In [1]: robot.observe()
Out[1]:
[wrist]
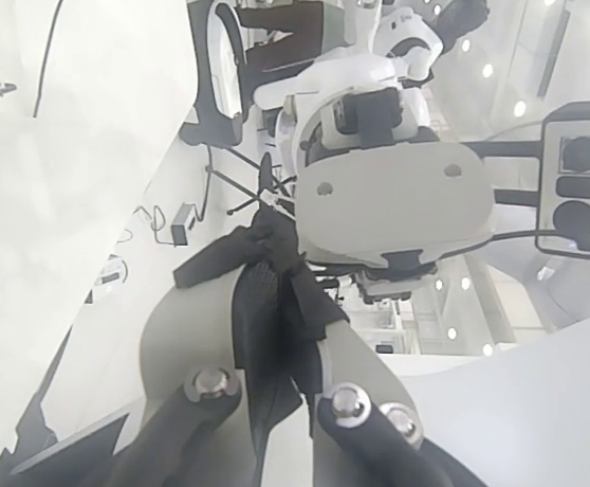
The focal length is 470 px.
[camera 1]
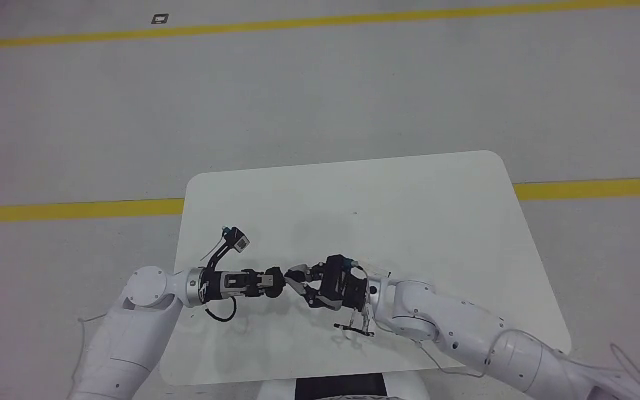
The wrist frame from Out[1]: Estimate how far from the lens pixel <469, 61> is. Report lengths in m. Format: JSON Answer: {"answer_m": 5.976}
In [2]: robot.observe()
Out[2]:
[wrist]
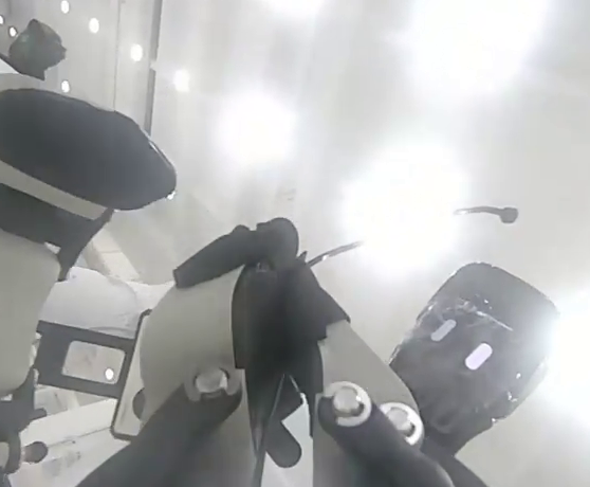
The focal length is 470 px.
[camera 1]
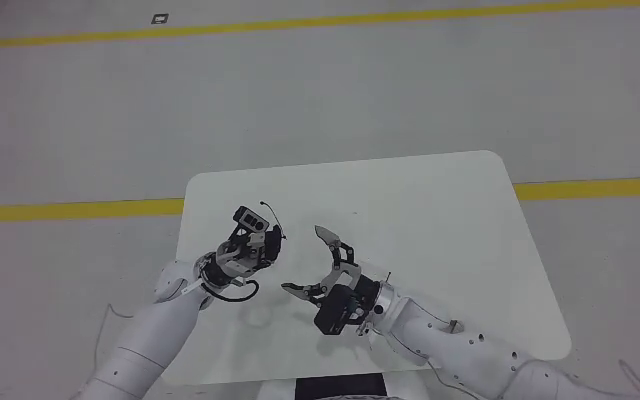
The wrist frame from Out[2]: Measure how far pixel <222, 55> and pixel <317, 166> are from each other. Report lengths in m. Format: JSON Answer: {"answer_m": 1.639}
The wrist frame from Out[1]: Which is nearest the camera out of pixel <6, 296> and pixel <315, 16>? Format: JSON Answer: {"answer": "pixel <6, 296>"}
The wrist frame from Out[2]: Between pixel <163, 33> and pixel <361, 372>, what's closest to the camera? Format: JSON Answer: {"answer": "pixel <361, 372>"}
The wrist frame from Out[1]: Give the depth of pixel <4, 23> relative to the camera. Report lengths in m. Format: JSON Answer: {"answer_m": 0.314}
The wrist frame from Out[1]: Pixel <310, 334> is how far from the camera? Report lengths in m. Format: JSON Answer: {"answer_m": 0.114}
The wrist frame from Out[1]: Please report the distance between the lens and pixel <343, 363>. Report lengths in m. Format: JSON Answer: {"answer_m": 0.105}
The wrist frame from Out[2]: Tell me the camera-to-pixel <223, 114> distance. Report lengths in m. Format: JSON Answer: {"answer_m": 5.182}
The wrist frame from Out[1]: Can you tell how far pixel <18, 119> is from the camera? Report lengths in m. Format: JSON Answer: {"answer_m": 0.321}
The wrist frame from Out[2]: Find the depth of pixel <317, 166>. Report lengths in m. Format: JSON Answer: {"answer_m": 4.605}
